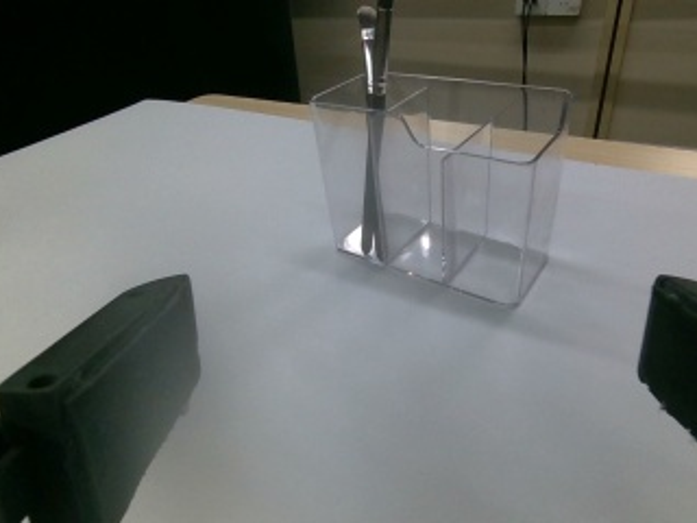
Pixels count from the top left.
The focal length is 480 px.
For my depth test, please say which of the spot at pixel 290,428 and the spot at pixel 197,129 is the farther object.
=> The spot at pixel 197,129
Identify the one closer to the camera: the spot at pixel 353,127 or the spot at pixel 414,29.
=> The spot at pixel 353,127
Say the depth of the spot at pixel 373,29. I need it in cm.
=> Approximately 28.7 centimetres
From this vantage point, how far off is the spot at pixel 375,445? I need it in cm.
=> Approximately 19.8 centimetres
